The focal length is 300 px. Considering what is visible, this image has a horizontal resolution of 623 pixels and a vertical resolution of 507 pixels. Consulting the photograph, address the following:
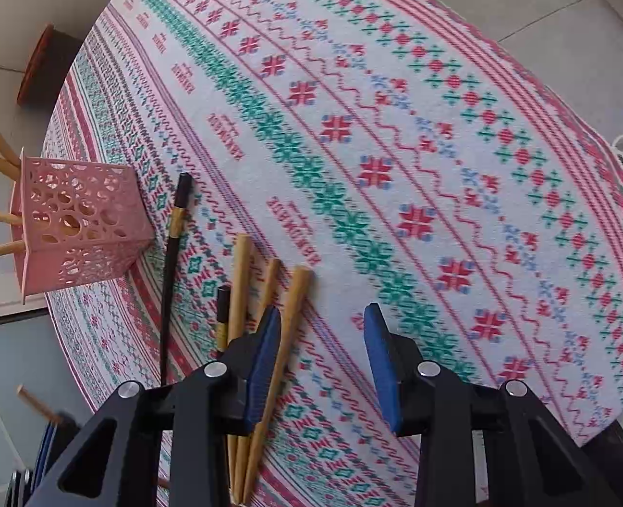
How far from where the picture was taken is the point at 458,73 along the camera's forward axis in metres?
0.103

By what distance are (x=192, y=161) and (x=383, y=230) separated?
126 millimetres

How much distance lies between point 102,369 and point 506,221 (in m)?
0.407

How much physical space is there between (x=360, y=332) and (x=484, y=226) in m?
0.075

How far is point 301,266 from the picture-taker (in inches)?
5.75

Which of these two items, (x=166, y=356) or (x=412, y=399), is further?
(x=166, y=356)

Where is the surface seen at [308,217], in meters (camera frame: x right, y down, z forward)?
(-0.002, -0.017, 0.142)

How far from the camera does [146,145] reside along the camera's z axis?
192mm

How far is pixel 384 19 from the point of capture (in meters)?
0.112

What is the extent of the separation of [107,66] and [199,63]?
17.8 centimetres

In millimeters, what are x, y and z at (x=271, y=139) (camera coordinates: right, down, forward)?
(-21, -59, 146)

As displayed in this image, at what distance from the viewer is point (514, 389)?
0.064 meters

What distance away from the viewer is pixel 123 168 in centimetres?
19.1

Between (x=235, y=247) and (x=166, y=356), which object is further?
(x=166, y=356)

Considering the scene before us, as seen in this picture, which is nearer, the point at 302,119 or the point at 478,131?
the point at 478,131

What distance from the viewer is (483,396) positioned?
69 millimetres

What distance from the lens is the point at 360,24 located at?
118 mm

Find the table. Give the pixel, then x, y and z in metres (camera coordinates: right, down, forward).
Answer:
(472, 163), at (0.068, -0.037, 0.107)
